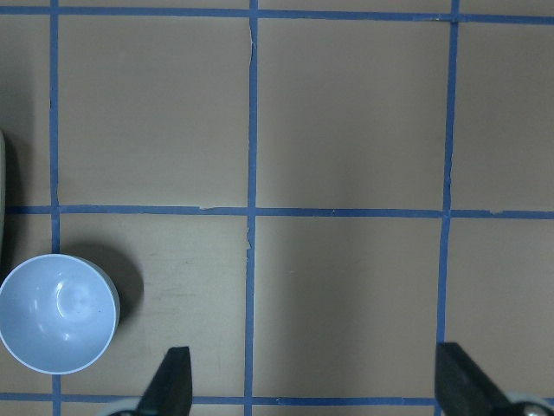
How far into the scene is the spot at (286, 204), counting from the camera?

49.5 cm

Please report the distance between the lens and the spot at (100, 223).

49.6 cm

Tell me the distance from the camera to the spot at (196, 73).

48.7 cm

What's the range from the camera to the spot at (121, 321)?

50.3 cm

Distance of the spot at (490, 242) from the lens?

49.8 cm

What distance separates the spot at (466, 213) from the spot at (286, 204)?

22.3 cm

